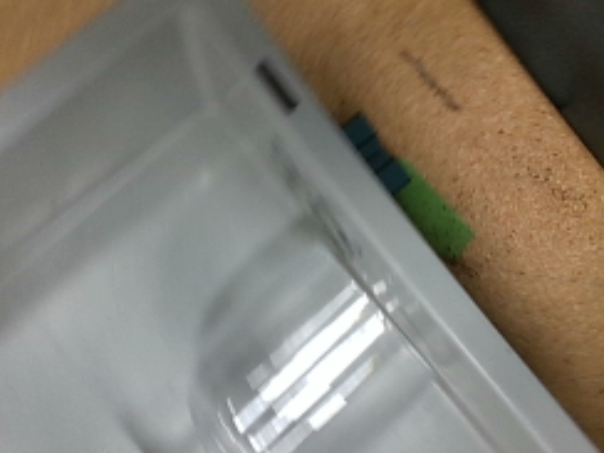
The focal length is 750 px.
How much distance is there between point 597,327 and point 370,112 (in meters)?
0.178

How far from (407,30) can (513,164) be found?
9.8cm

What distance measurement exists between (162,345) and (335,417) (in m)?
0.094

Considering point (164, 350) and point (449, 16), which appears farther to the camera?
point (449, 16)

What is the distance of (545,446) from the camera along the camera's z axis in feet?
0.864

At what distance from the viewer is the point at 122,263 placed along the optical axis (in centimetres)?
38.0

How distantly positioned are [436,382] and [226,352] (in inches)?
4.15

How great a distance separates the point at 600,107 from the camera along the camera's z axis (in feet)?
1.317

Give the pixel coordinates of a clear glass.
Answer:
(295,387)

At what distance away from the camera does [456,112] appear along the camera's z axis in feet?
1.422

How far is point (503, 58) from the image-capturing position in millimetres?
436

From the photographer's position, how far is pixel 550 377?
0.424 m

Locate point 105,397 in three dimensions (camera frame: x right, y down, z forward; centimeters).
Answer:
(-9.7, 8.5, 37.7)

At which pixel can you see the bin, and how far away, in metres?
(60, 176), 0.333 metres

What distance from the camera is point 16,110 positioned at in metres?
0.267

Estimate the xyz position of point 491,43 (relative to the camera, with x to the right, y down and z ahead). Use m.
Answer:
(0.108, -0.105, 0.436)

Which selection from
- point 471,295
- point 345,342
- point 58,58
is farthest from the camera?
point 471,295

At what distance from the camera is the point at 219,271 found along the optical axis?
1.249ft

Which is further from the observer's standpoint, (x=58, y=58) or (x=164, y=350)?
(x=164, y=350)
